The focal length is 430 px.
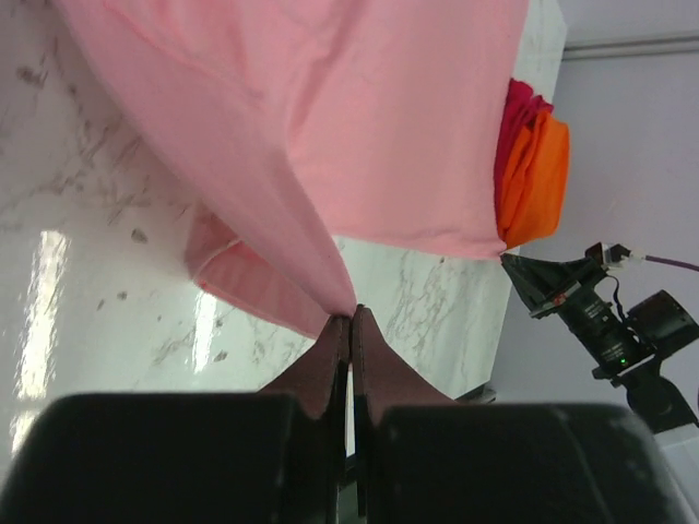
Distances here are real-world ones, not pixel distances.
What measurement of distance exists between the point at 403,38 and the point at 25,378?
379mm

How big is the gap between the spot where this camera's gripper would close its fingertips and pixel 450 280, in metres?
0.462

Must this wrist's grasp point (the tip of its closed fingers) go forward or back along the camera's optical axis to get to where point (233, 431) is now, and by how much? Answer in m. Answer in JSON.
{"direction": "back", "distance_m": 0.118}

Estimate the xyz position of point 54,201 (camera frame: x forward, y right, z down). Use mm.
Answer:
(197, -141, -29)

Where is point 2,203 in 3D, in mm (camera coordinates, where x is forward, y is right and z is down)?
(182, -152, -26)

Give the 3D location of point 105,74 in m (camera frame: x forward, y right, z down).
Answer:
(0.198, -0.117, -0.089)

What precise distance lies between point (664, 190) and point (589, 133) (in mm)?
175

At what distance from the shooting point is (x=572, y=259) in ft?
2.778

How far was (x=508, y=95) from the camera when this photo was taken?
613 mm

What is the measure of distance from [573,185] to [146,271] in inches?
33.10

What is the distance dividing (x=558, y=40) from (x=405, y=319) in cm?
62.9

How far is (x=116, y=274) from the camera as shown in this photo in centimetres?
22.7

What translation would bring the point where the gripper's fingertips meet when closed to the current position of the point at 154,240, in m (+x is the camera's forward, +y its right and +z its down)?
(0.092, -0.112, -0.032)

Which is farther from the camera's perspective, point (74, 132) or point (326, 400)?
point (74, 132)

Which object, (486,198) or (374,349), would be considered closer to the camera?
(374,349)

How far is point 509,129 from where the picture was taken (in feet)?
2.009

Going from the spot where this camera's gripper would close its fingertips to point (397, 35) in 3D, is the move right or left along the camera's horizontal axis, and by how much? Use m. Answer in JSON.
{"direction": "right", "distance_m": 0.038}

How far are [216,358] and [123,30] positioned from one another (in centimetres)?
20.0

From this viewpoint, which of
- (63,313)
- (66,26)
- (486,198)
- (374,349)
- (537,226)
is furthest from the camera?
(537,226)

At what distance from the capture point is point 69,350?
21.6 cm

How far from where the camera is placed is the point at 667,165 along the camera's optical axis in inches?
30.16

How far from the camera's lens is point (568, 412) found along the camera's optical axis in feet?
0.107

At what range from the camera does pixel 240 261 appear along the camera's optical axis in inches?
10.74

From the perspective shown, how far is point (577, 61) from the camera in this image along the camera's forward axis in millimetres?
862

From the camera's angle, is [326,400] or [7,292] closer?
[326,400]

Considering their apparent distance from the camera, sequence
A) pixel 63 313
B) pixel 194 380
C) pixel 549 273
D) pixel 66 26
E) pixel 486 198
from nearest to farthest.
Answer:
pixel 66 26
pixel 63 313
pixel 194 380
pixel 549 273
pixel 486 198

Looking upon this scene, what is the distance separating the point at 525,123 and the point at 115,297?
22.34 inches
